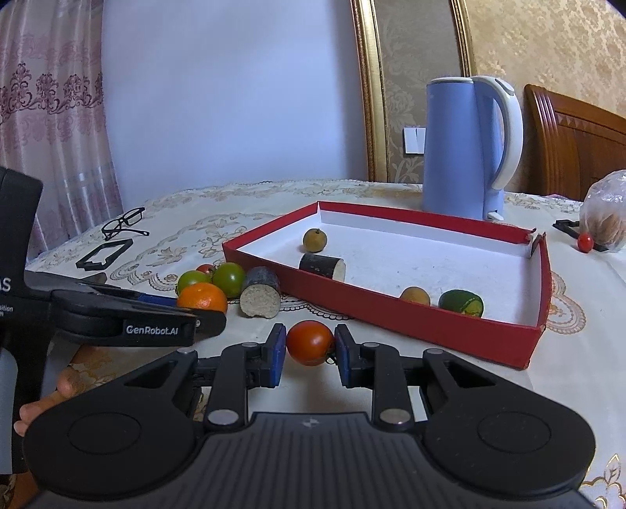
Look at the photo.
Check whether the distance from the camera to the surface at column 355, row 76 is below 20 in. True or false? False
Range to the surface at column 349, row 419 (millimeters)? ~56 mm
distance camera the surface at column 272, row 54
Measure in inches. ~35.7 in
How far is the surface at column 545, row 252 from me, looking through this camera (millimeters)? ~220 mm
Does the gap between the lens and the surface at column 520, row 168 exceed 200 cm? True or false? False
